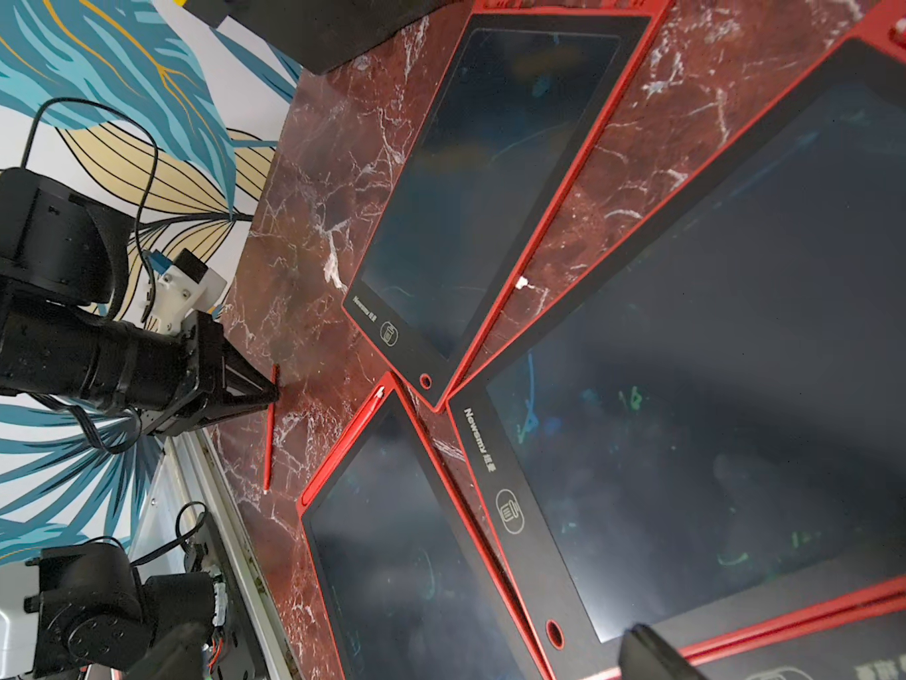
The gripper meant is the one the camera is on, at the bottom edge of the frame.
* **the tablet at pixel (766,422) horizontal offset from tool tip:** 12 centimetres to the right
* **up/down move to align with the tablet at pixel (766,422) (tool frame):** 1 centimetre up
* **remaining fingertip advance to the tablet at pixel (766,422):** 7 centimetres
